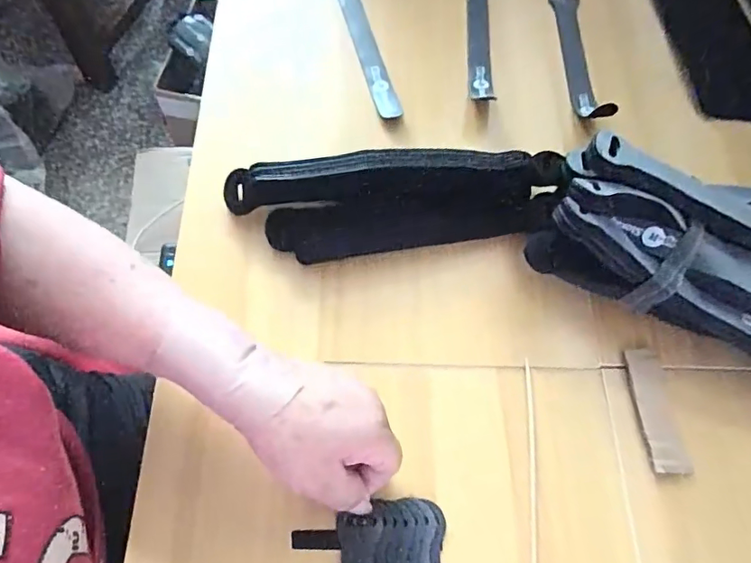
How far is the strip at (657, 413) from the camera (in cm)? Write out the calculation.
Edge pixels: (636, 349), (674, 476)
Physical size ~ 8.7 cm
Size in the image = sqrt((674 - 636)**2 + (476 - 349)**2) = 133 px
Focal length ~ 500 px
Distance = focal length * physical size / size in the image = 500 * 8.7 / 133 = 32.7 cm
